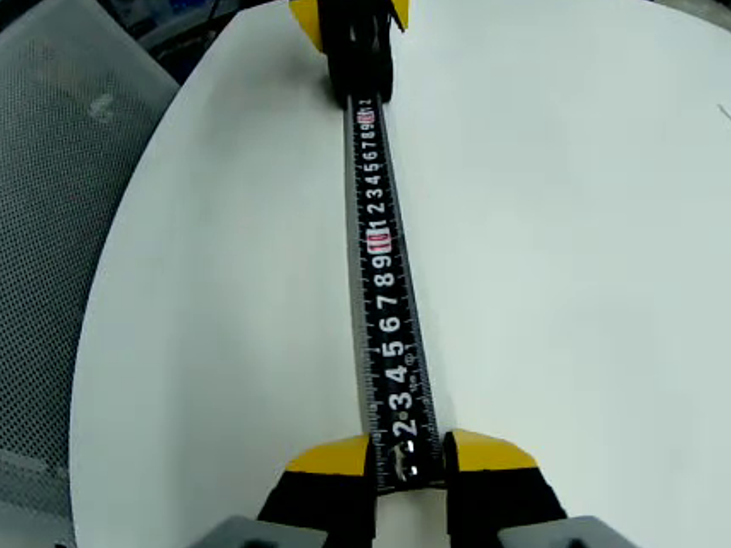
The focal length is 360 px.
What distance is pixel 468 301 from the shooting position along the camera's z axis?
0.15 meters

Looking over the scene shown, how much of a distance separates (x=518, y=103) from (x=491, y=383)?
0.20 meters

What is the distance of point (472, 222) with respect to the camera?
174mm

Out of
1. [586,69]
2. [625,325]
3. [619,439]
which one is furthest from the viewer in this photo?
[586,69]

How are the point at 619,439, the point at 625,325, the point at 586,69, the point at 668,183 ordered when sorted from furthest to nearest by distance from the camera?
the point at 586,69 > the point at 668,183 > the point at 625,325 > the point at 619,439

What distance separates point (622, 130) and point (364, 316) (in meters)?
0.23

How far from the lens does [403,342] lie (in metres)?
0.13

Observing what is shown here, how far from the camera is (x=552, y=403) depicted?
124mm

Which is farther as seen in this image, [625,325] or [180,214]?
[180,214]

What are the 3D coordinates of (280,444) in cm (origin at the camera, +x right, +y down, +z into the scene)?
(-3.6, 6.9, 13.3)

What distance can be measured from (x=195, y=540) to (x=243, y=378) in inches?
3.24

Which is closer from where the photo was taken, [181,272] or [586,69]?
[181,272]

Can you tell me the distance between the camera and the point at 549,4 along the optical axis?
360 mm

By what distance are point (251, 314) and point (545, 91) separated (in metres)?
0.26

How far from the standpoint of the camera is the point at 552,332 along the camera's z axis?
139 mm

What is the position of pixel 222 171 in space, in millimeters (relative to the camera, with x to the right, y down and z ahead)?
(-99, -69, 227)

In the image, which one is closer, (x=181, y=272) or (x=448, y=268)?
(x=448, y=268)

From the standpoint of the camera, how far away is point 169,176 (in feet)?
0.78

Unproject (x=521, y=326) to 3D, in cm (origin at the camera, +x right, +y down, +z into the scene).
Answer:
(6.6, 2.3, 14.3)

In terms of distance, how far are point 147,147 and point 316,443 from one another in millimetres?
288

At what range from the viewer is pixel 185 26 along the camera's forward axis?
84.7 cm

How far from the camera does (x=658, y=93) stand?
0.738 ft

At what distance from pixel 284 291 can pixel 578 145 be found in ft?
0.65
